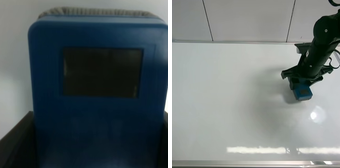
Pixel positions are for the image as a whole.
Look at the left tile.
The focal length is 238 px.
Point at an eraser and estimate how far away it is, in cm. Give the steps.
Location: (100, 97)
Opposite edges: (32, 88), (167, 88)
Span in the image = 167 − 32 = 135 px
Physical span ≈ 5.8 cm
Distance from the camera = focal length × physical span ÷ span in the image = 238 × 5.8 ÷ 135 = 10.2 cm
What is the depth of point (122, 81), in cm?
10.2
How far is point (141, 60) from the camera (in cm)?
9.9
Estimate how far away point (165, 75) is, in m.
0.101
